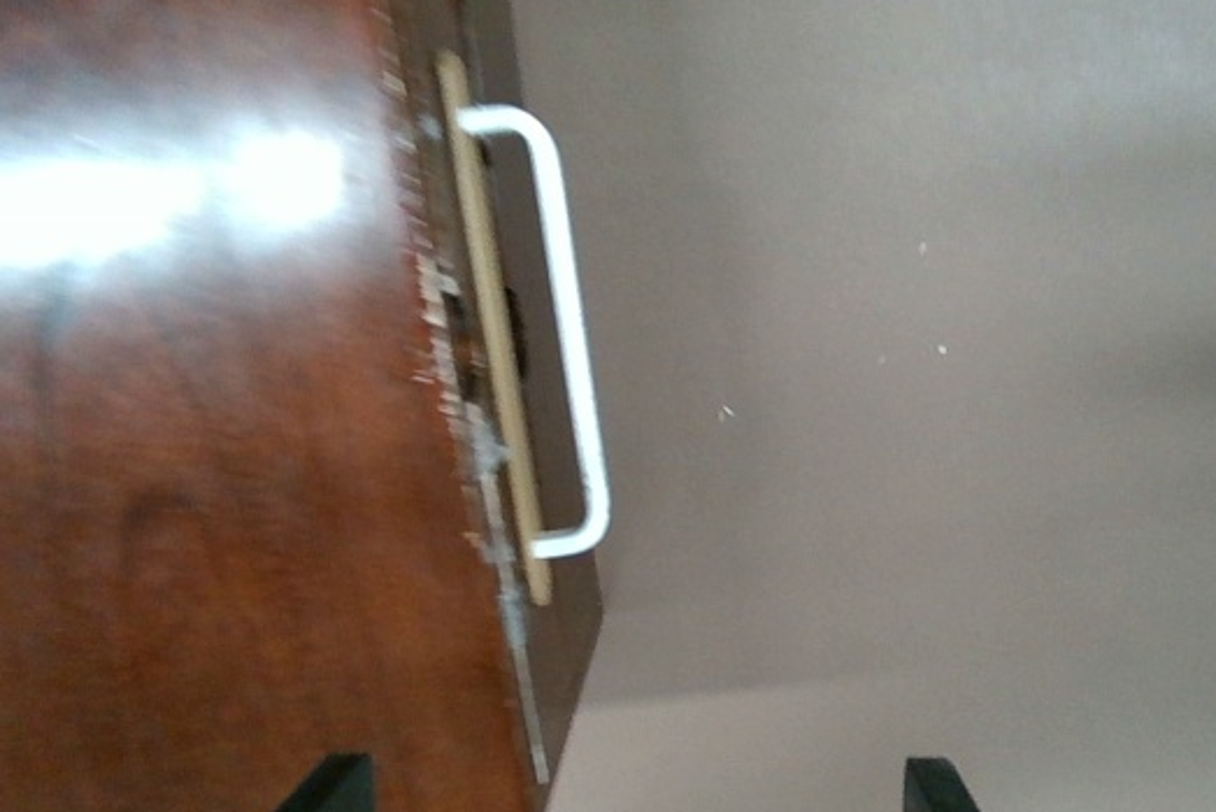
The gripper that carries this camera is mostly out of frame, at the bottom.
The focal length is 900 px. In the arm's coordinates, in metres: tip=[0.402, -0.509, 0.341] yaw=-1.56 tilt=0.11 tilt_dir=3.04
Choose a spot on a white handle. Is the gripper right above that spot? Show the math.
White handle: pixel (489, 119)
Where the gripper would land: (684, 453)
Gap right in the picture: about -0.062 m
Gap up in the picture: about 0.151 m
Picture right, in the arm's axes = (cos(yaw), sin(yaw)) = (cos(-1.56), sin(-1.56)) = (0.011, -1.000)
Picture up, in the arm's axes = (-sin(yaw), cos(yaw)) = (1.000, 0.011)
Move = gap right * picture right + gap up * picture up = -0.062 * (0.011, -1.000) + 0.151 * (1.000, 0.011) = (0.150, 0.064) m
New position = tip + move = (0.402, -0.509) + (0.150, 0.064) = (0.552, -0.445) m
Distance to move = sqrt(0.150^2 + 0.064^2) = 0.163 m
Lined up (within 0.02 m)? 0.163 >= 0.02, so no
